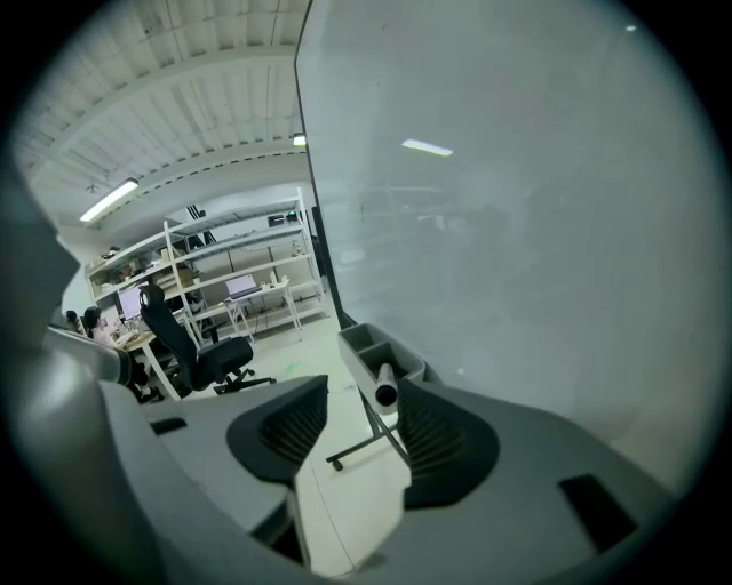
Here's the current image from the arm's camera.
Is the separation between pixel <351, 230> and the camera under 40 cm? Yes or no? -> yes
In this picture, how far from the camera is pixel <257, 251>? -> 350.1 cm
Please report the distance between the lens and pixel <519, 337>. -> 9.2 cm
